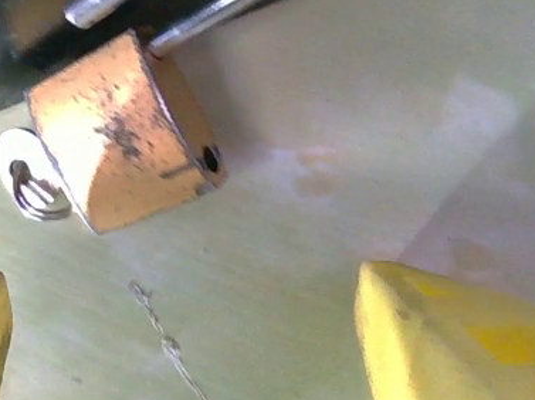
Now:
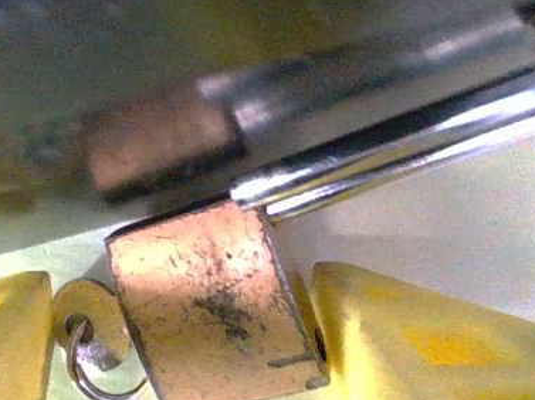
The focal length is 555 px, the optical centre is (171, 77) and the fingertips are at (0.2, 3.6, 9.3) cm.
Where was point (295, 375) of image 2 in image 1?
[185, 183]
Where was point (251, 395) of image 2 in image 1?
[153, 205]
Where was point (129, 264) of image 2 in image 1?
[43, 107]
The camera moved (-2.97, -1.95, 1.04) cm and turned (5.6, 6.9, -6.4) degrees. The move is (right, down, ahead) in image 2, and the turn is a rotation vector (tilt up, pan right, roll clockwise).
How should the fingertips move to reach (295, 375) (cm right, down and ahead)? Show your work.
Same point in image 1: (185, 183)
Lens distortion: small
With the camera's turn undone = (185, 183) rotated by (-5.6, -6.9, 6.4) degrees = (102, 238)
Disparity in x = 102 - 295 = -193 px
Pixels from centre = 102 - 171 = -69 px
Depth = (focal length * move right - pixels from centre * move ahead) / disparity = (555 * (-2.97) - (-69) * 1.04) / (-193) = (-1648.35 - (-71.76)) / (-193) = -1576.59 / (-193) = 8.2 cm
Right of the camera = (x - centre x) * depth / focal length = (295 - 171) * 8.2 / 555 = 1.8 cm
Down from the camera = (y - centre y) * depth / focal length = (375 - 77) * 8.2 / 555 = 4.4 cm
Offset = (right, down, depth) - fingertips = (1.8, 4.4, 8.2) - (0.2, 3.6, 9.3) = (1.6, 0.8, -1.1) cm
Between the fingers? yes
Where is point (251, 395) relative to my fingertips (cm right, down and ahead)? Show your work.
Same point in image 1: (153, 205)
Lens distortion: small
With the camera's turn undone = (153, 205) rotated by (-5.6, -6.9, 6.4) degrees = (66, 259)
Disparity in x = 66 - 251 = -185 px
Pixels from centre = 66 - 171 = -105 px
Depth = (focal length * move right - pixels from centre * move ahead) / disparity = (555 * (-2.97) - (-105) * 1.04) / (-185) = (-1648.35 - (-109.2)) / (-185) = -1539.15 / (-185) = 8.3 cm
Right of the camera = (x - centre x) * depth / focal length = (251 - 171) * 8.3 / 555 = 1.2 cm
Down from the camera = (y - centre y) * depth / focal length = (395 - 77) * 8.3 / 555 = 4.8 cm
Offset = (right, down, depth) - fingertips = (1.2, 4.8, 8.3) - (0.2, 3.6, 9.3) = (1.0, 1.2, -1.0) cm
Between the fingers? yes
